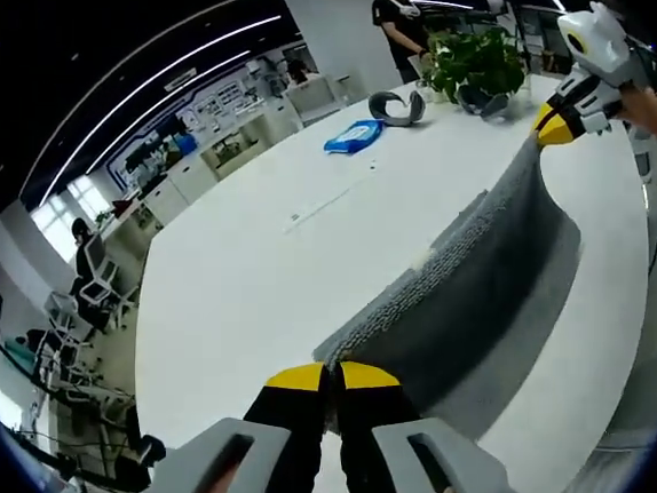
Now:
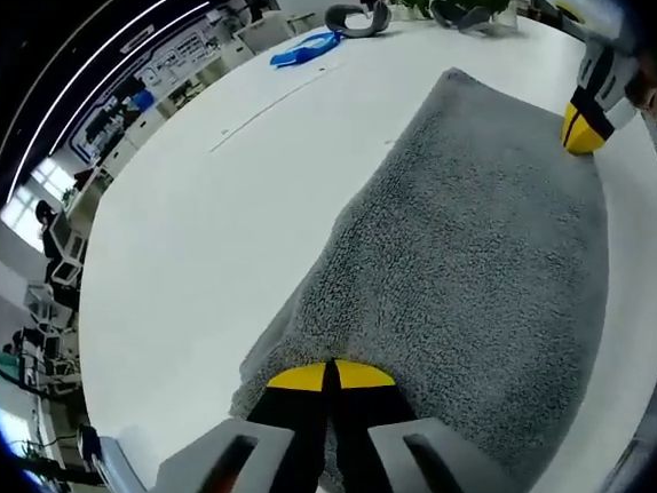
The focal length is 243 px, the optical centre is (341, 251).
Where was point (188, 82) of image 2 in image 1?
[231, 134]
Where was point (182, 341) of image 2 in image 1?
hidden
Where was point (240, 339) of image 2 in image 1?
hidden
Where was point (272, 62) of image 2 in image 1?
[326, 147]
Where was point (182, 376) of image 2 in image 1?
hidden
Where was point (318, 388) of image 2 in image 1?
on the gripper
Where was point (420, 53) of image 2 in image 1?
[450, 151]
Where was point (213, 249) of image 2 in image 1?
[303, 318]
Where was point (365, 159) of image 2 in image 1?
[411, 264]
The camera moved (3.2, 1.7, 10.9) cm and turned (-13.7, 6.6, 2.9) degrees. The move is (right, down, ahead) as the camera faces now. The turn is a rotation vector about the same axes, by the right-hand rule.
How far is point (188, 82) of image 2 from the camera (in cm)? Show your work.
In image 1: (231, 134)
Lens distortion: too large to triangulate
Estimated depth ≈ 329.4 cm
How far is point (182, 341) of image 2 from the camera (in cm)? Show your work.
In image 1: hidden, so can't triangulate
Estimated depth ≈ 15.9 cm
